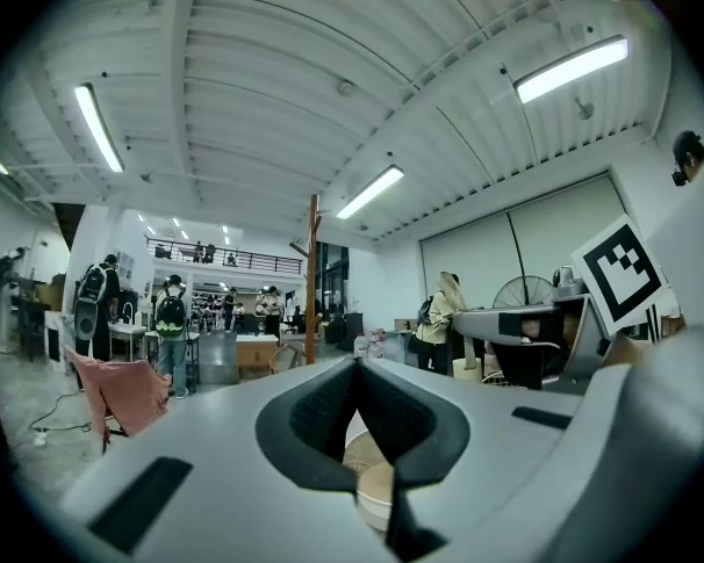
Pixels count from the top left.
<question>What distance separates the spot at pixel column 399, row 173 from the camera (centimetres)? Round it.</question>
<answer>In camera coordinates, the spot at pixel column 399, row 173 has a depth of 179cm.</answer>
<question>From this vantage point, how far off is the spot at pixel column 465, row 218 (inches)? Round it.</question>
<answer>The spot at pixel column 465, row 218 lies at roughly 112in from the camera.</answer>
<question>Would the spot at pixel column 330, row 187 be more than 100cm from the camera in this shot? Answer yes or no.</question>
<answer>yes</answer>
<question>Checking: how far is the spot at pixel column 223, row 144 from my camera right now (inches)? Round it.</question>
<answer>The spot at pixel column 223, row 144 sits 60in from the camera.</answer>
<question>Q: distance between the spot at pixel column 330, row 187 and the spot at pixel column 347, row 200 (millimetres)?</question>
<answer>From the spot at pixel column 330, row 187 to the spot at pixel column 347, row 200 it is 499mm.</answer>
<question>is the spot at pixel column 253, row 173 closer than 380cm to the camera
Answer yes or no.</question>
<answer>yes</answer>
